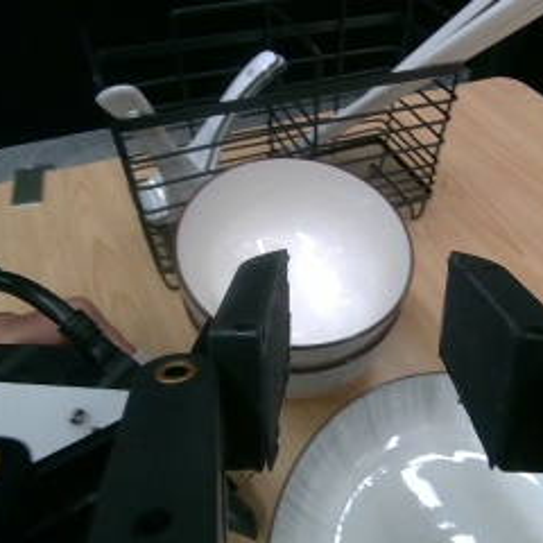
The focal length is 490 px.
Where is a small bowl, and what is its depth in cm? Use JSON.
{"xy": [288, 204], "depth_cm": 25.7}
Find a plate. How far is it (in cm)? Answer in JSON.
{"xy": [394, 480], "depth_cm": 23.7}
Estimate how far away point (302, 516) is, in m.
0.211
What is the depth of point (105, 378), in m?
0.149
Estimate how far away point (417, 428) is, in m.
0.250
